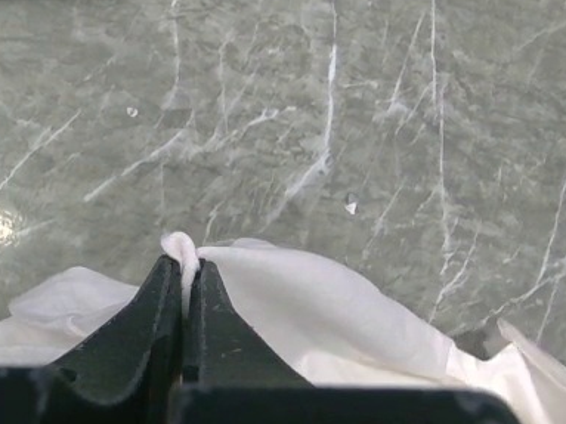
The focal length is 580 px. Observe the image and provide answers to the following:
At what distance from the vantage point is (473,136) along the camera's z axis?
1.669 feet

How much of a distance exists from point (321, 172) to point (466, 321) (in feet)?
0.565

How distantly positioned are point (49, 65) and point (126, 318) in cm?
29.7

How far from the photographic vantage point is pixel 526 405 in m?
0.486

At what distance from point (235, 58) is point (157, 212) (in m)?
0.126

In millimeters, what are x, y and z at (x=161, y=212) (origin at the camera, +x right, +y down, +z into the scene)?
(-79, 0, 372)

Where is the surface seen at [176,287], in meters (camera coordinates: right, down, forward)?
(-0.023, 0.016, 0.120)

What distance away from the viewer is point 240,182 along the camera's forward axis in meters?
0.401

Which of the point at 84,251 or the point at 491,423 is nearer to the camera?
the point at 491,423

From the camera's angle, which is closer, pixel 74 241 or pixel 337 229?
pixel 74 241

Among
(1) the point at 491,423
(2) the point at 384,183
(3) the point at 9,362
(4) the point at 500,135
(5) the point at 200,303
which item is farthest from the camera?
(4) the point at 500,135

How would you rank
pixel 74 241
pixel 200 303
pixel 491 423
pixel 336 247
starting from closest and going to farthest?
pixel 491 423 → pixel 200 303 → pixel 74 241 → pixel 336 247

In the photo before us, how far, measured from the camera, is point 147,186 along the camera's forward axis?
0.369m

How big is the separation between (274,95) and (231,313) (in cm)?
33.4

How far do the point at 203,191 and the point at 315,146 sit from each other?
0.315 feet

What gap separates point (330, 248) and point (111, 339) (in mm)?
345

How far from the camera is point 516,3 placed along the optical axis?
55.4cm

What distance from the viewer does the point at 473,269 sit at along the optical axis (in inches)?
19.33

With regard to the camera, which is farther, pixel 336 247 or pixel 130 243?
pixel 336 247

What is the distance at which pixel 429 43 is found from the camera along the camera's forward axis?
498 millimetres

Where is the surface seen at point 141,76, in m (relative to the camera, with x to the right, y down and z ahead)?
(-0.094, -0.090, 0.375)

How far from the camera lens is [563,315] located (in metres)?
0.534

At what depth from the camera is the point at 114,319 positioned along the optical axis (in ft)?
0.323
